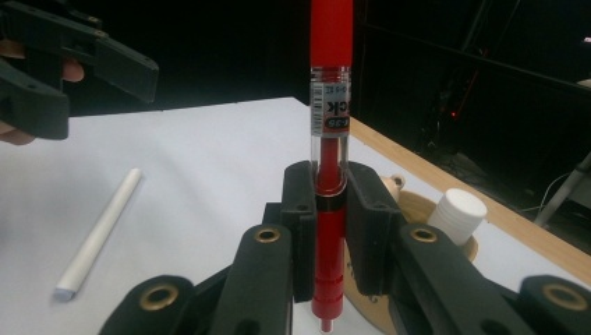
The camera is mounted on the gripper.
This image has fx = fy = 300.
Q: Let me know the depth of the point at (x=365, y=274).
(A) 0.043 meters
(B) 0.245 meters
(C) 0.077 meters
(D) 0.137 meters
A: C
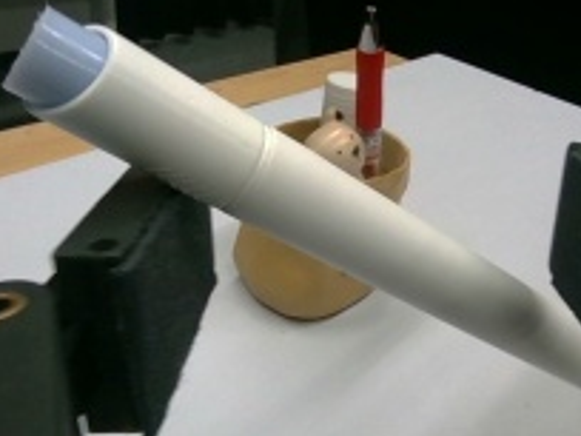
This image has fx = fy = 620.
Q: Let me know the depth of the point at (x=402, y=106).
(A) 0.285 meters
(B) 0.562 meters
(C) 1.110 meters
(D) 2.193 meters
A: B
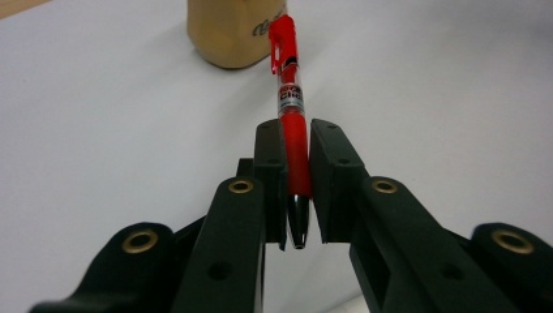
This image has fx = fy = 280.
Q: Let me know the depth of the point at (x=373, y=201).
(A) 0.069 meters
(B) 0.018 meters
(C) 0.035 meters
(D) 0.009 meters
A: A
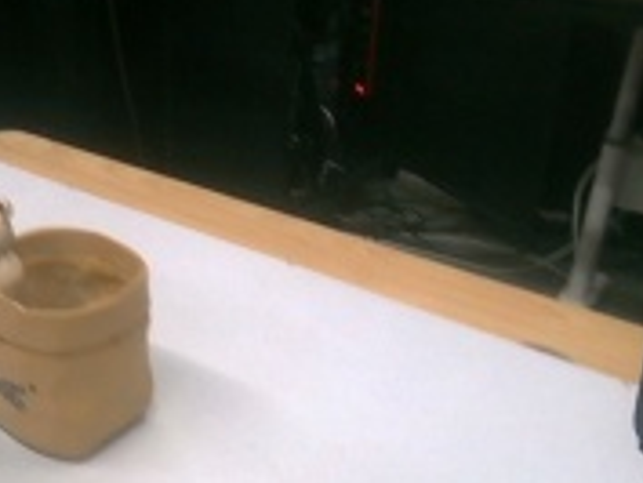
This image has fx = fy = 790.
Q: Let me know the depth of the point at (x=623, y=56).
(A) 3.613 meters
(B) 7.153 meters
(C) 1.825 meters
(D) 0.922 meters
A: C
